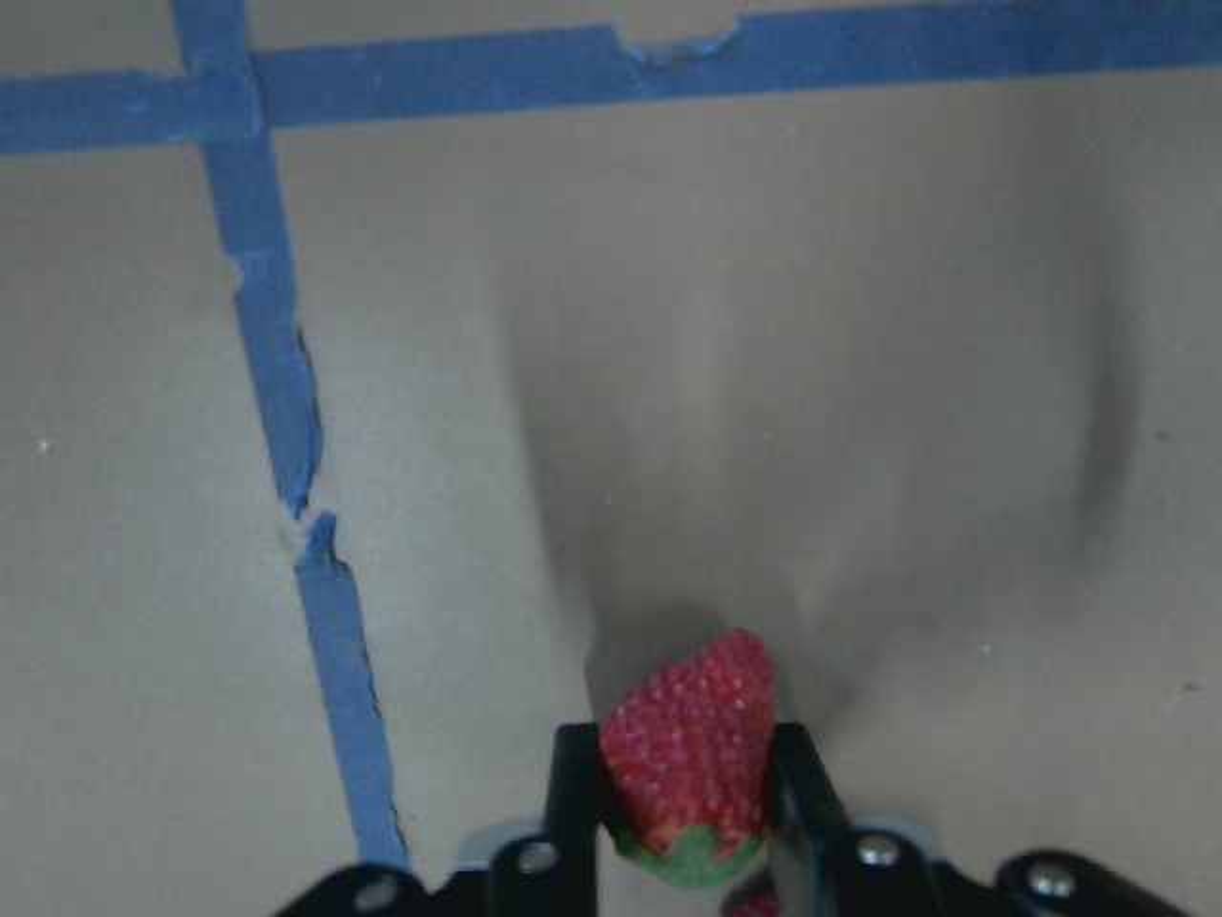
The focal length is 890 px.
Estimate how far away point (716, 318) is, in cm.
13.4
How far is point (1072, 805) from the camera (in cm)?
16.9
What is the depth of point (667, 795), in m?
0.136
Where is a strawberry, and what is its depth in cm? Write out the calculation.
Position in the image: (688, 755)
Opposite edges: (672, 851), (695, 652)
Apparent size = sqrt((695 - 672)^2 + (851 - 652)^2) = 200 px
True size: about 3.2 cm
Depth = focal length * true size / apparent size = 890 * 3.2 / 200 = 14.2 cm
